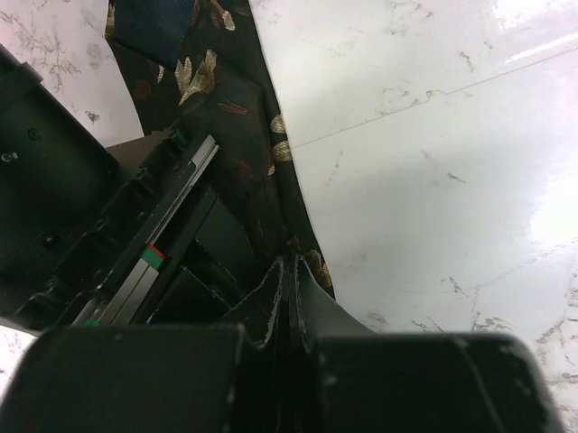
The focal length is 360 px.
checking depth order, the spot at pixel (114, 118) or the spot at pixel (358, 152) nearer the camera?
spot at pixel (358, 152)
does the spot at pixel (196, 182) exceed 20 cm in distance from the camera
No.
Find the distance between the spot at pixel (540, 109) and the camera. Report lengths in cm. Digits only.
9.9
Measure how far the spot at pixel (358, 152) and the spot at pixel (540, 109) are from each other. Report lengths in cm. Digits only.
5.5
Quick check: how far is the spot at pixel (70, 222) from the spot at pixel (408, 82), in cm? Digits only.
11.4
